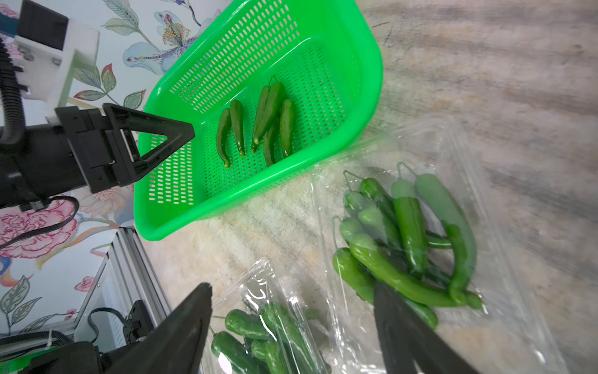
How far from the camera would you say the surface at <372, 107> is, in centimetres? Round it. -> Estimated at 16 cm.
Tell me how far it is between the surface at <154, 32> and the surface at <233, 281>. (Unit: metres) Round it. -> Somewhere around 0.49 m.
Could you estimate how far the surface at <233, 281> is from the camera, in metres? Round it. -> Looks like 0.31 m.
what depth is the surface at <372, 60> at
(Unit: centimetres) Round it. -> The surface at <372, 60> sits about 17 cm away.
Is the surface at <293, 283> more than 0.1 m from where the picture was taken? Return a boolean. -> True
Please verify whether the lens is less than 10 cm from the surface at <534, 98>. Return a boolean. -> False
